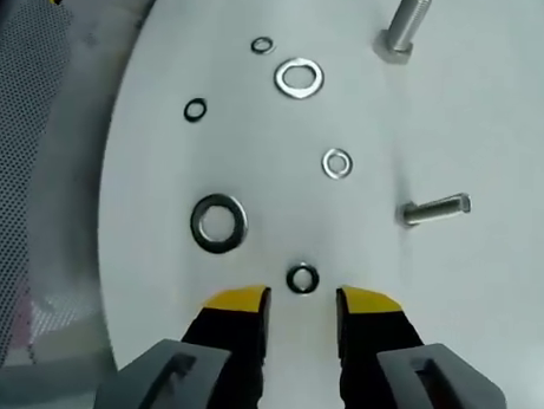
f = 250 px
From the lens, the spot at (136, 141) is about 0.163 metres away.
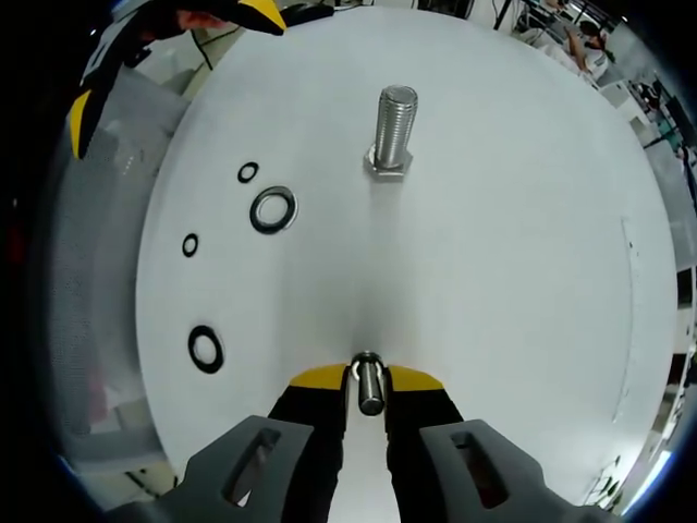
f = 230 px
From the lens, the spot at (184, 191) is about 0.156 metres away.
